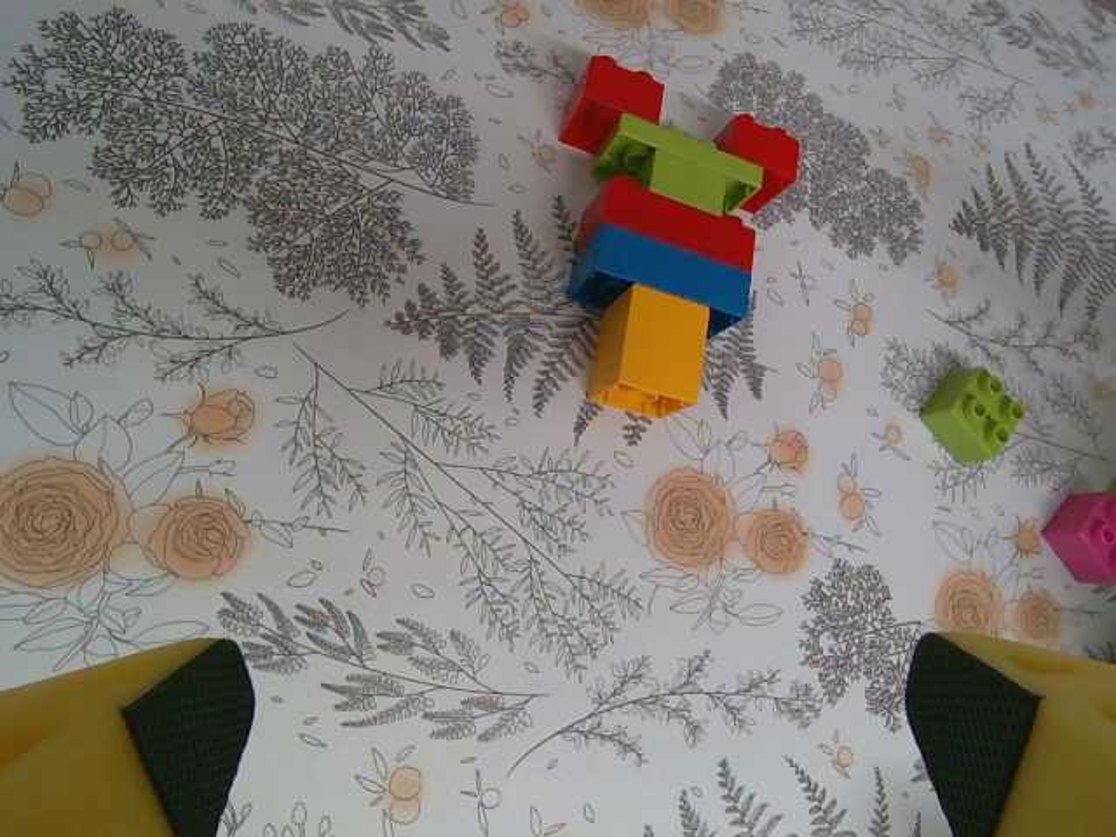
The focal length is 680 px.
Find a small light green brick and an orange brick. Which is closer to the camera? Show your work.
Small light green brick: pixel (975, 414), depth ~ 30.1 cm
Orange brick: pixel (644, 349), depth ~ 24.3 cm
Compare the depths: 24.3 < 30.1
Closer to the camera: orange brick
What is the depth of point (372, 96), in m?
0.261
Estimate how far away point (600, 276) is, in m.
0.249
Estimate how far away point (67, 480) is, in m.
0.207
